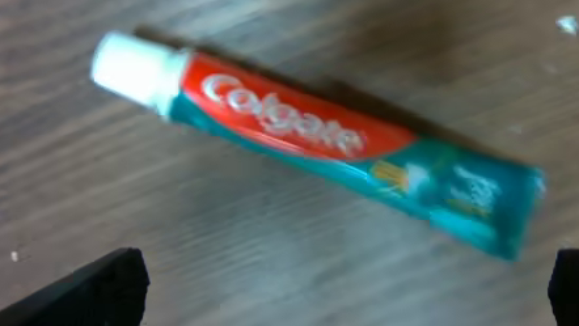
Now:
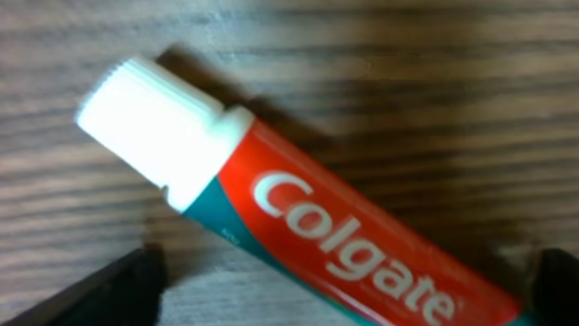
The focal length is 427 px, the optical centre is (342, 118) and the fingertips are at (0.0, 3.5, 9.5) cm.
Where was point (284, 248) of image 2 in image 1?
[230, 118]
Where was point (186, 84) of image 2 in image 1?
[151, 41]
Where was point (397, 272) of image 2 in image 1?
[309, 119]
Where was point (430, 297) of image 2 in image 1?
[338, 133]
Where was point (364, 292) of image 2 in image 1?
[294, 138]
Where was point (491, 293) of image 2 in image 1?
[387, 127]
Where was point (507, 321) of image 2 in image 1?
[405, 144]
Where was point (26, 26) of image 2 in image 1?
[46, 39]
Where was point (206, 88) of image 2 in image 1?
[166, 41]
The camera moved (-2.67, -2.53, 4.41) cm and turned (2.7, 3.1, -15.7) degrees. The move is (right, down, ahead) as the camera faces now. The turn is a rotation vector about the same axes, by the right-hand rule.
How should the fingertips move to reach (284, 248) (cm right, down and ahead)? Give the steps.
In image 1: (230, 118)
Lens distortion: small
With the camera's turn undone = (230, 118) rotated by (-2.7, -3.1, 15.7) degrees = (207, 104)
Shift in y = 104 − 248 = -144 px
Pixels from centre = 104 − 118 = -14 px
Depth = (focal length × move down − pixels from centre × move ahead) ÷ shift = (427 × (-2.53) − (-14) × 4.41) ÷ (-144) = (-1080.31 − (-61.74)) ÷ (-144) = -1018.57 ÷ (-144) = 7.1 cm
Right of the camera = (x − centre x) × depth ÷ focal length = (284 − 342) × 7.1 ÷ 427 = -1.0 cm
Down from the camera = (y − centre y) × depth ÷ focal length = (248 − 118) × 7.1 ÷ 427 = 2.2 cm
Offset = (right, down, depth) − fingertips = (-1.0, 2.2, 7.1) − (0.0, 3.5, 9.5) = (-1.0, -1.3, -2.4) cm
Would closing now pinch that exact spot? no
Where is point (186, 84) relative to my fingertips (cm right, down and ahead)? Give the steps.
In image 1: (151, 41)
Lens distortion: small
With the camera's turn undone = (151, 41) rotated by (-2.7, -3.1, 15.7) degrees = (151, 7)
Shift in y = 7 − 84 = -77 px
Pixels from centre = 7 − 118 = -111 px
Depth = (focal length × move down − pixels from centre × move ahead) ÷ shift = (427 × (-2.53) − (-111) × 4.41) ÷ (-77) = (-1080.31 − (-489.51)) ÷ (-77) = -590.8 ÷ (-77) = 7.7 cm
Right of the camera = (x − centre x) × depth ÷ focal length = (186 − 342) × 7.7 ÷ 427 = -2.8 cm
Down from the camera = (y − centre y) × depth ÷ focal length = (84 − 118) × 7.7 ÷ 427 = -0.6 cm
Offset = (right, down, depth) − fingertips = (-2.8, -0.6, 7.7) − (0.0, 3.5, 9.5) = (-2.8, -4.1, -1.8) cm
Would closing now pinch that exact spot? no
